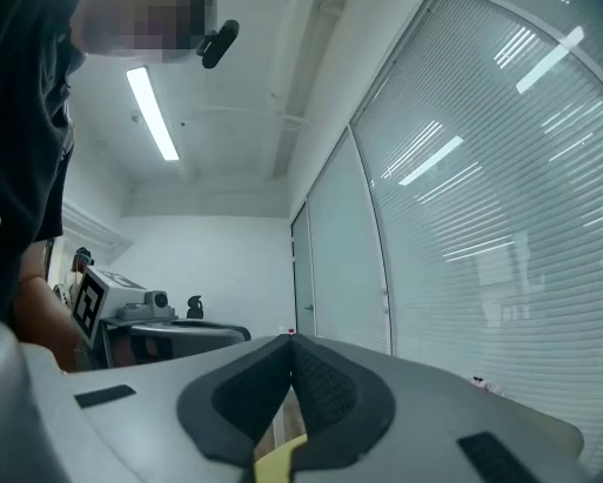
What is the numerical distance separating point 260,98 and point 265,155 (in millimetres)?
943

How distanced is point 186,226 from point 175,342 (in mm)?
3121

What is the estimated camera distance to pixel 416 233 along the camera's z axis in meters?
0.722

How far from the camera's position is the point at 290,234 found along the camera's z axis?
9.911ft

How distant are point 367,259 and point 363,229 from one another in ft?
0.605

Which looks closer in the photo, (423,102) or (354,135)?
(423,102)

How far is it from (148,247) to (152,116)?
206.6cm

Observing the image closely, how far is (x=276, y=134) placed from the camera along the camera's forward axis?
7.657ft

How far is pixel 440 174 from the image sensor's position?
0.590m

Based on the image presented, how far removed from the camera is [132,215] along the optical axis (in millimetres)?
2419

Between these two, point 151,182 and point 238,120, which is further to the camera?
point 151,182

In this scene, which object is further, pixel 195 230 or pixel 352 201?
pixel 195 230

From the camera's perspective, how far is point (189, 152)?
8.041 feet

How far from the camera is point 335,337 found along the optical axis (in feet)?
4.445

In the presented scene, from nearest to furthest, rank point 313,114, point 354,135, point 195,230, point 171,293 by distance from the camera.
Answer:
point 354,135, point 313,114, point 171,293, point 195,230

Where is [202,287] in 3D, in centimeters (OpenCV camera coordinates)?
(-148.7, 69.2, 241.7)

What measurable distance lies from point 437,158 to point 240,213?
9.277ft

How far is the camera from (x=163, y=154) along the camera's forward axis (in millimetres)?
1663

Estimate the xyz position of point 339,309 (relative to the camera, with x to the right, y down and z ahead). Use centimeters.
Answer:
(29.9, 53.4, 133.9)

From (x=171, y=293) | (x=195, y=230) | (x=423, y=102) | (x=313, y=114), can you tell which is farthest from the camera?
(x=195, y=230)

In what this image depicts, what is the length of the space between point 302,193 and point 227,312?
201.8cm

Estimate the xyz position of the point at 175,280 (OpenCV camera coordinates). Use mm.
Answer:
(-1926, 592, 2336)

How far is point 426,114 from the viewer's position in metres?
0.603
